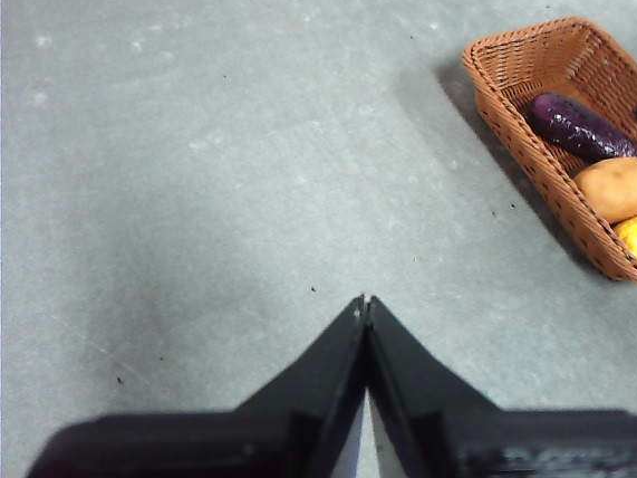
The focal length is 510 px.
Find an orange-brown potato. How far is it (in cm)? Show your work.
Location: (617, 188)
Edge pixels: (606, 158), (635, 216)
Apparent span = sqrt((635 - 606)^2 + (216 - 158)^2) = 65 px
Actual span: about 5.7 cm
Depth = focal length * actual span / apparent span = 510 * 5.7 / 65 = 44.7 cm
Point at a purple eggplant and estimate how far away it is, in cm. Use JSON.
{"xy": [580, 126], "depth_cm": 49.6}
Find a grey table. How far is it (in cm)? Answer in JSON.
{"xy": [223, 165], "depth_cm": 44.9}
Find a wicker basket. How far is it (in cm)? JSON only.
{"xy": [524, 154], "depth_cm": 47.6}
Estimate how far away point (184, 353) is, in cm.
35.9
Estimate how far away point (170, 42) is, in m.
0.516
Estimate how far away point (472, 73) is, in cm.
48.9
